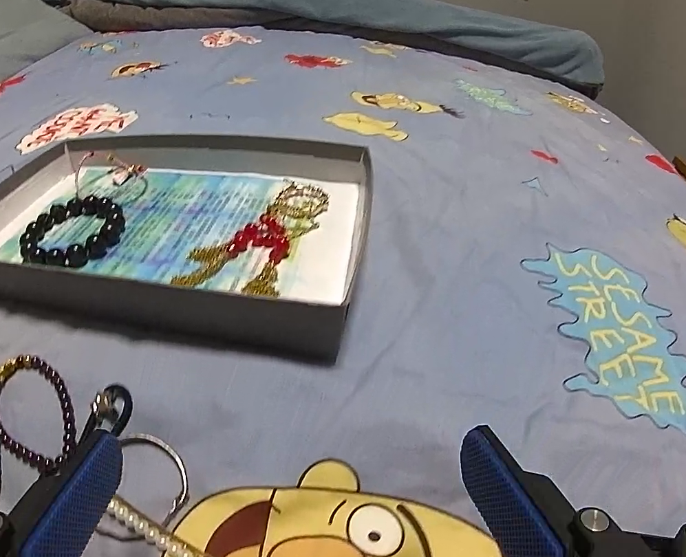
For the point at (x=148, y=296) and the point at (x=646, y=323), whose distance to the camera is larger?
the point at (x=646, y=323)
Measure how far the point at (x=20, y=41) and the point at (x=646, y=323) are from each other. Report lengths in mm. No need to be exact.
1321 mm
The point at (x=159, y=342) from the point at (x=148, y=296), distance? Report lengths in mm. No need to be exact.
25 mm
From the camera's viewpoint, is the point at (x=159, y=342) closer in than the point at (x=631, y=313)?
yes
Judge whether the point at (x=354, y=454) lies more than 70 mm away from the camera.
yes
